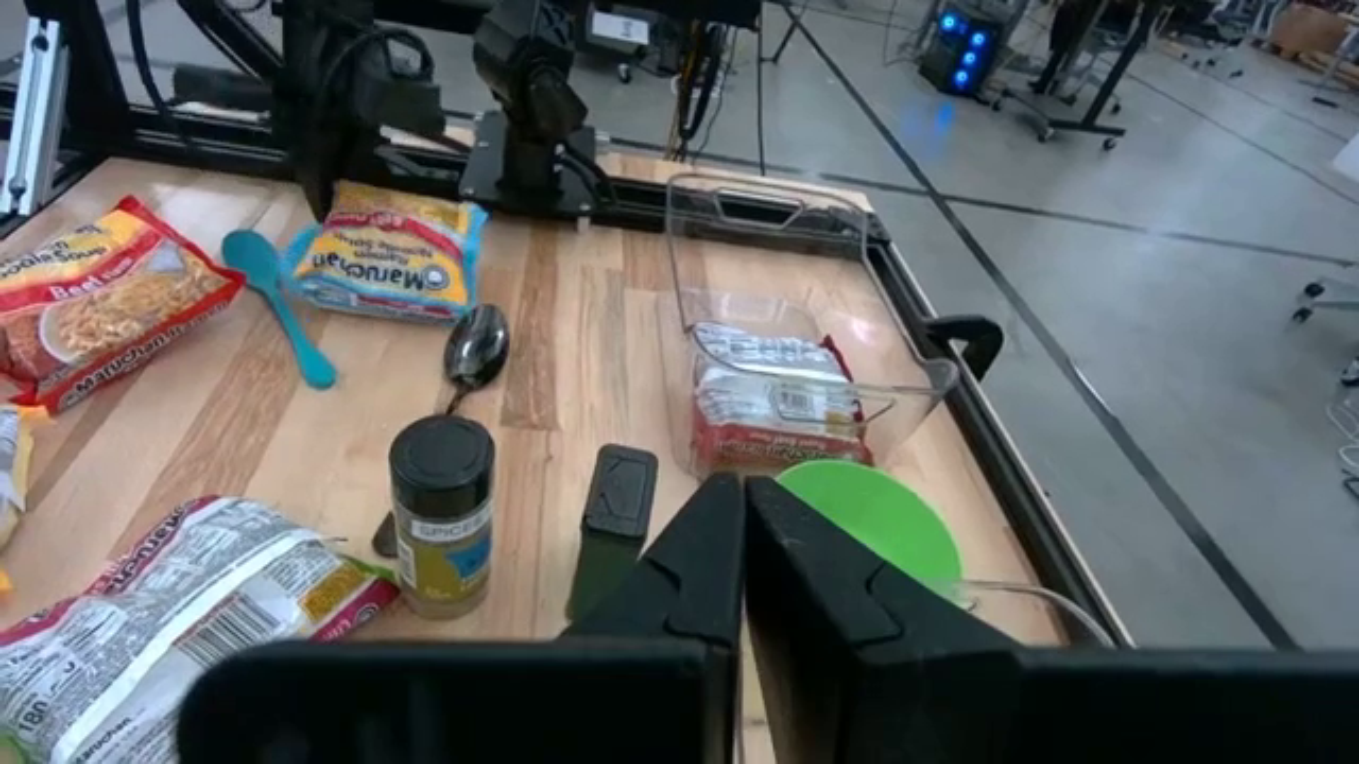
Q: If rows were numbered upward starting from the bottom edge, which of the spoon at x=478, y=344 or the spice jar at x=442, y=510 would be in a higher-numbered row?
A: the spoon
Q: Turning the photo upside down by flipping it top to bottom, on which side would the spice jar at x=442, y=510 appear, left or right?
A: left
